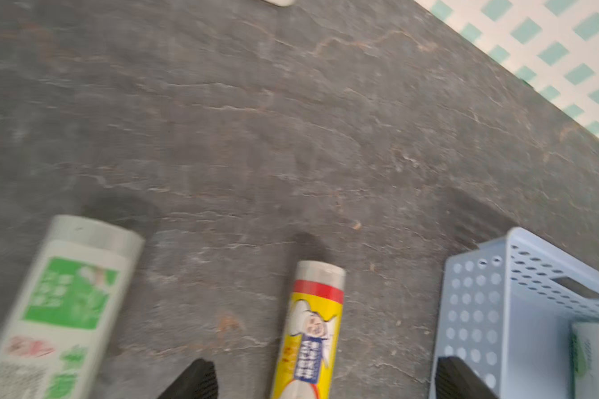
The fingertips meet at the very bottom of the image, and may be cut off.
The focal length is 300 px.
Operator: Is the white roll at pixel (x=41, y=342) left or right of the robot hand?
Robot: left
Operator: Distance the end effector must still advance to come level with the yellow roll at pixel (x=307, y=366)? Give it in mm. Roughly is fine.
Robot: 77
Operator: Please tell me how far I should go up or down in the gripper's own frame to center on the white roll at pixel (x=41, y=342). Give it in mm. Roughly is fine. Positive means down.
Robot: 37
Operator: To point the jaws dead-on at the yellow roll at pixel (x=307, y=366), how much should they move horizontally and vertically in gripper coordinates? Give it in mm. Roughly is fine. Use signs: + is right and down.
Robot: [-9, 97]
